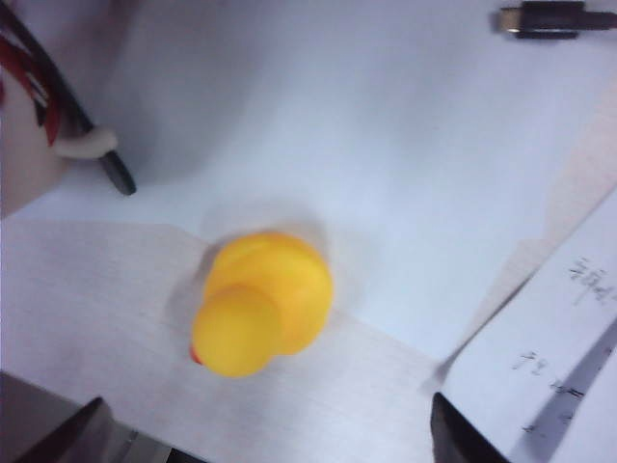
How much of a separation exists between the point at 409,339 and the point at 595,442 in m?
0.086

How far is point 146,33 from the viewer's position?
0.529 ft

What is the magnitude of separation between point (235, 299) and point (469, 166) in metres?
0.099

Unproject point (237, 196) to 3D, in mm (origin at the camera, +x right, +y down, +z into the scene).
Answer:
(-29, -13, 168)

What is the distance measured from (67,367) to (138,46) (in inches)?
5.07

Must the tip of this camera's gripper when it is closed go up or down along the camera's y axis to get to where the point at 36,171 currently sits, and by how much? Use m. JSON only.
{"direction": "up", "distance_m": 0.053}

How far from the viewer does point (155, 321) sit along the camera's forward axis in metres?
0.175

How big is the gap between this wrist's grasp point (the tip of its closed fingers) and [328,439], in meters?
0.099

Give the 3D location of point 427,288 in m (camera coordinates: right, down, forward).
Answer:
(0.044, 0.023, 0.171)

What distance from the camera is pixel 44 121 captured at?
11.9cm

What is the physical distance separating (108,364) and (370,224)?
0.119 m

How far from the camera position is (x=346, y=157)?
166 mm

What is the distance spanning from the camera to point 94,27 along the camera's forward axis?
161 mm

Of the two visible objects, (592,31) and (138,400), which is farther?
(138,400)

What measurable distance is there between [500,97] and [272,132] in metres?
0.085

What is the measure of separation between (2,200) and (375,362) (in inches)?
5.37

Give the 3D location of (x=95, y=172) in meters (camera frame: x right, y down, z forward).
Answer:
(-0.083, -0.022, 0.168)

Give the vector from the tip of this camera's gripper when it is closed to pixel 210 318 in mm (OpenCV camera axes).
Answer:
(-23, -10, 39)

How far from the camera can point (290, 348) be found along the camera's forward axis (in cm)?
15.3

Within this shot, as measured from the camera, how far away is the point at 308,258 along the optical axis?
0.487 feet

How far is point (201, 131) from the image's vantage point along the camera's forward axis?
0.166m

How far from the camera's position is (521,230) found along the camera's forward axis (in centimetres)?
16.7

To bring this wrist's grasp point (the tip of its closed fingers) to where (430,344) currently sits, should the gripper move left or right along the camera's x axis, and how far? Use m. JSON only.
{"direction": "right", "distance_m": 0.055}
